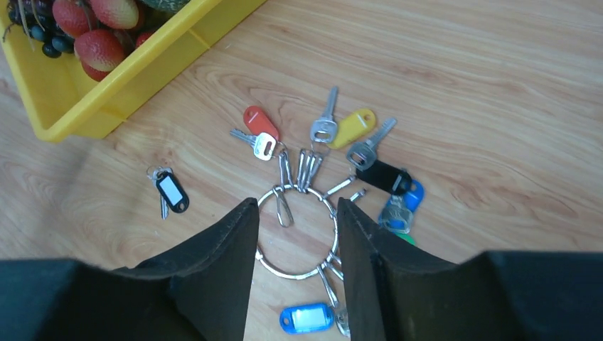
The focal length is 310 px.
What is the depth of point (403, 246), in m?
0.087
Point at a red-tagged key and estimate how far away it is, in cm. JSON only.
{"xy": [258, 123], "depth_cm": 29.5}
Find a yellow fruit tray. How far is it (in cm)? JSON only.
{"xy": [80, 106], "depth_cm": 28.5}
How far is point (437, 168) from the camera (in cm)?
24.9
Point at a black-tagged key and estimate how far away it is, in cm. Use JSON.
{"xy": [168, 185], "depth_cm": 31.6}
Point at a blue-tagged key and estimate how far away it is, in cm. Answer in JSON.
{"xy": [304, 319], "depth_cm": 25.7}
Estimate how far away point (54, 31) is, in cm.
34.7
